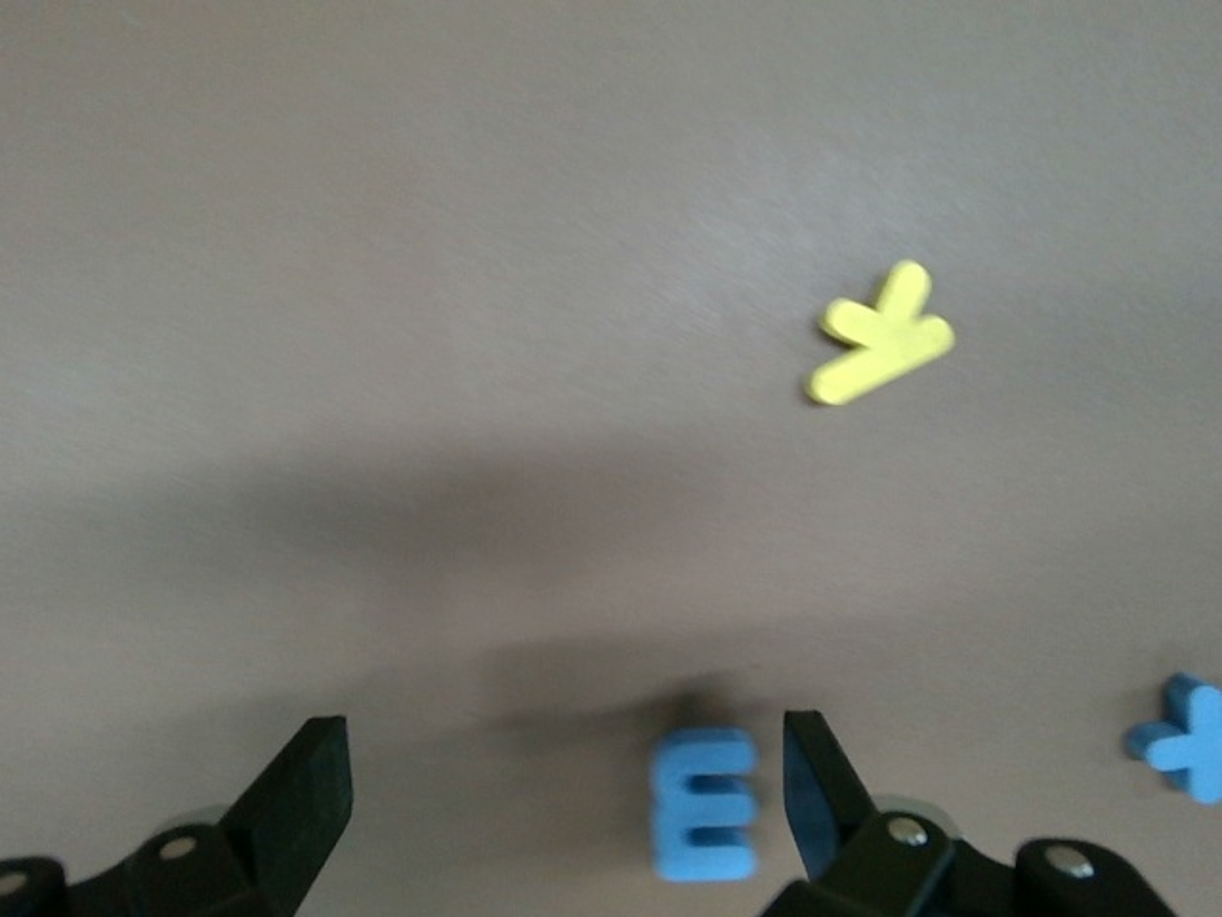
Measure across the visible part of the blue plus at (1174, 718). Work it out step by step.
Actual size ~ 2.7 cm
Edges: (1174, 677), (1174, 786)
Size in the image = 786 - 677 = 109 px
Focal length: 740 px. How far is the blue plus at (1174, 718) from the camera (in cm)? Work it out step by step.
Depth = focal length * actual size / size in the image = 740 * 2.7 / 109 = 18.3 cm
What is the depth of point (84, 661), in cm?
17.9
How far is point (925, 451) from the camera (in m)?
0.176
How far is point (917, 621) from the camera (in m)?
0.181
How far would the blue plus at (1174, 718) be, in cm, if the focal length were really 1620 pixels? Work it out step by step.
Depth = focal length * actual size / size in the image = 1620 * 2.7 / 109 = 40.1 cm
